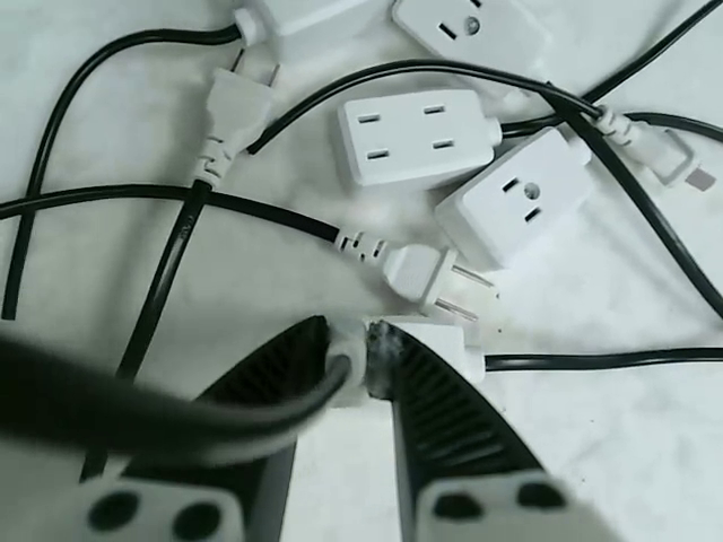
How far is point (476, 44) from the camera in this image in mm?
181

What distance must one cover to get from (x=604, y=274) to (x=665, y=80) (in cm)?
8.9

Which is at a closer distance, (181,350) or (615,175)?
(181,350)

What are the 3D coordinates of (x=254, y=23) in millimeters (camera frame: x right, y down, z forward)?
(-34, -81, 173)

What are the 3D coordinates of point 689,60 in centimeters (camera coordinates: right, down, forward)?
(14.0, -8.5, 21.5)

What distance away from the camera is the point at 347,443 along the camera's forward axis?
6.60 inches

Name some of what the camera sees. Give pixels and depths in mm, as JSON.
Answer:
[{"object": "loose two-prong plug", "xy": [435, 277], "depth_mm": 176}, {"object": "white two-socket outlet", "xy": [418, 138], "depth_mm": 167}, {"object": "white grounded outlet", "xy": [525, 198], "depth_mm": 175}]

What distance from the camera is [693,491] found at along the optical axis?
0.607ft

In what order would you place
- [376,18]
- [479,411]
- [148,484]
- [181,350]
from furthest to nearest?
[376,18] > [181,350] > [479,411] > [148,484]

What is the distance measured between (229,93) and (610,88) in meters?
0.147

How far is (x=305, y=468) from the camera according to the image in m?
0.164

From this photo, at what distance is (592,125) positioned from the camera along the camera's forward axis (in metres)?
0.189

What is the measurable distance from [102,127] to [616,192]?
18.7 centimetres

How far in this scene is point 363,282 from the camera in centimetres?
17.6

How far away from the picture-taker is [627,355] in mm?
186

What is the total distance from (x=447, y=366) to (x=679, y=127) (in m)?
0.162

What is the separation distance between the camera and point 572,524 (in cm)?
7.1

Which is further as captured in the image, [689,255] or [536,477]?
[689,255]
